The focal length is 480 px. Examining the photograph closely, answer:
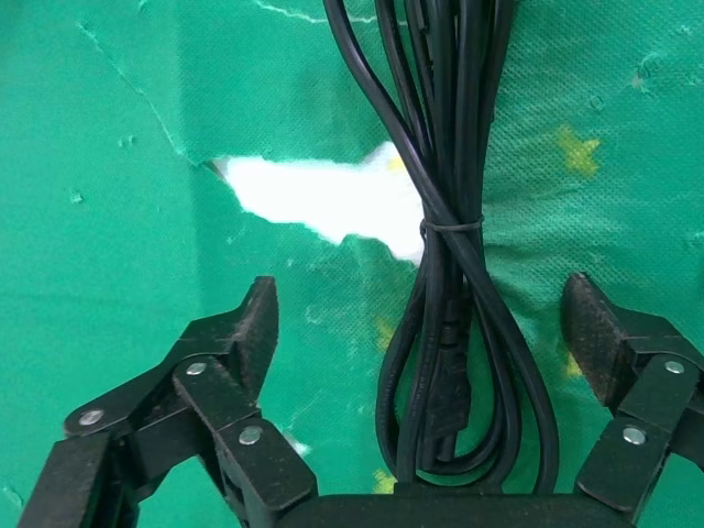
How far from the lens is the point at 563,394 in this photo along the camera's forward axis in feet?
0.528

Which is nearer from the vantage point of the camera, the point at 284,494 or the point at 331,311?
the point at 284,494

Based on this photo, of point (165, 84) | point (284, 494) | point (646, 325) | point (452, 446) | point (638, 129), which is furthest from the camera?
point (165, 84)

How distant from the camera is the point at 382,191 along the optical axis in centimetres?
17.3

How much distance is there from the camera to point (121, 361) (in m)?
0.239

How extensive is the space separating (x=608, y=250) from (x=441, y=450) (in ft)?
0.296

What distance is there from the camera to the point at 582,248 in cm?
15.0

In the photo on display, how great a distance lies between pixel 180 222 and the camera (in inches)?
8.32

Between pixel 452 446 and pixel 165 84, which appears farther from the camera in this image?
pixel 165 84

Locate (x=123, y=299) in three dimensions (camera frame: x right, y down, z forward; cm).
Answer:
(-10.6, 1.7, 23.1)

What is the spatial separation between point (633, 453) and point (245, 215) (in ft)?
0.521

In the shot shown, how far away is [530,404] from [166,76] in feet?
0.628

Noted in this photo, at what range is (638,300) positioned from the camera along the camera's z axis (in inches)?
5.78

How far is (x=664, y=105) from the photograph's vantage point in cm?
13.6

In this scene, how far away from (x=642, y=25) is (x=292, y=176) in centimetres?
12.6

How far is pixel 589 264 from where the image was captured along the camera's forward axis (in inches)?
5.93

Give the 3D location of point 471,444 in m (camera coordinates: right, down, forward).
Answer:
(0.045, 0.068, 0.175)

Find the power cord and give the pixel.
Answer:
[452, 276]
